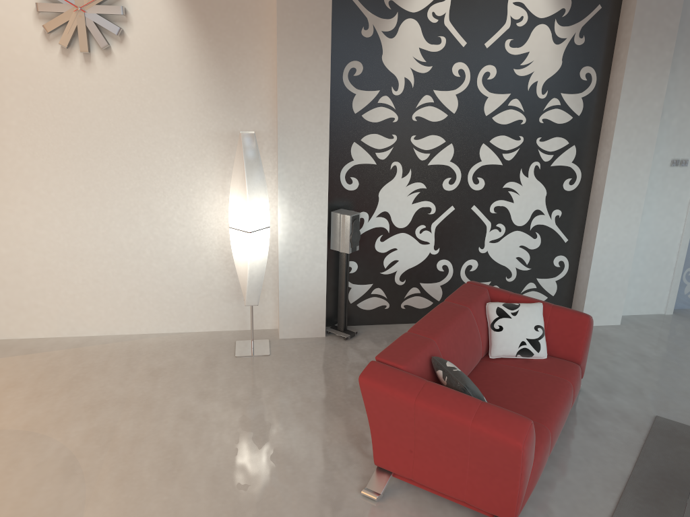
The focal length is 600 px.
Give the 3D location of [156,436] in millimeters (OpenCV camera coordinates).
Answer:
(-1203, 1138, 3816)

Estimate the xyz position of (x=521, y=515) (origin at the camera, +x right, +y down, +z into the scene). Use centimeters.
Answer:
(96, 140, 324)

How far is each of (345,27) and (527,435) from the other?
3267 mm

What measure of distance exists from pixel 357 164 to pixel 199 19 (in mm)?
1632

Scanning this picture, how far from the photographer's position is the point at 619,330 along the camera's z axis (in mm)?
5511

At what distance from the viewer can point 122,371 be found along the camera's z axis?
457 cm

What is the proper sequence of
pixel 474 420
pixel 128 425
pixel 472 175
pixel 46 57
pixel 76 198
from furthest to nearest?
pixel 472 175 → pixel 76 198 → pixel 46 57 → pixel 128 425 → pixel 474 420

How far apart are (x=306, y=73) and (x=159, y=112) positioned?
1182mm

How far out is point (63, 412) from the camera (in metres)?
4.03

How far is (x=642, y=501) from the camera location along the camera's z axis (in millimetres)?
3368

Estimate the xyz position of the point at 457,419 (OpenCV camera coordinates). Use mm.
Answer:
(558, 800, 2973)

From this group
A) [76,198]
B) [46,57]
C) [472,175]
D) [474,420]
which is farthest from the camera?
[472,175]

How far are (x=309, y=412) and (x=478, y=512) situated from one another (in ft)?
4.38

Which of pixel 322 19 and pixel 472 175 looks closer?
pixel 322 19

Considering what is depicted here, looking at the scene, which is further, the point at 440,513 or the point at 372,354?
the point at 372,354

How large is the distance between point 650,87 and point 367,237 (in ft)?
8.65

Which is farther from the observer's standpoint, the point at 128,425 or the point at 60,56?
the point at 60,56

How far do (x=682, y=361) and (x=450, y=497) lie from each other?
2.90 metres

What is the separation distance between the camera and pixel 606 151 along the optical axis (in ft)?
16.8

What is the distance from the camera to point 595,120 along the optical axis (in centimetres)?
515

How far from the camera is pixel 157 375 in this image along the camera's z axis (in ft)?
14.8

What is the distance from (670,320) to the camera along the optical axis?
5758 millimetres

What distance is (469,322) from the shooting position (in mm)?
4013
